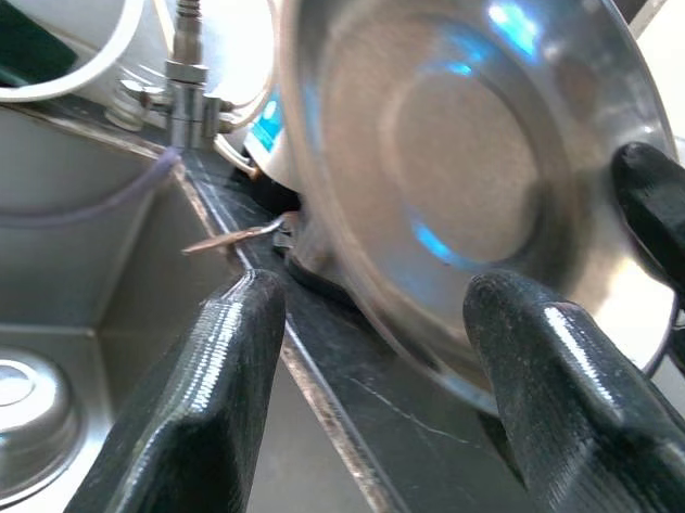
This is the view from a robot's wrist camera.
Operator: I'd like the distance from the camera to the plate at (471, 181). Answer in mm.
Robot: About 179 mm
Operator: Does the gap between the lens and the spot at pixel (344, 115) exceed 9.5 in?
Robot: No
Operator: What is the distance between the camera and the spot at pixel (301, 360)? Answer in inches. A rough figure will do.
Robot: About 10 in
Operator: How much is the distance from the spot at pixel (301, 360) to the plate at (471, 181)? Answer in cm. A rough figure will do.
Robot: About 14 cm
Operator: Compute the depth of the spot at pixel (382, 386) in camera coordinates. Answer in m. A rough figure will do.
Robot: About 0.26 m
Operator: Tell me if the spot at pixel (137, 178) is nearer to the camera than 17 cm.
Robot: No
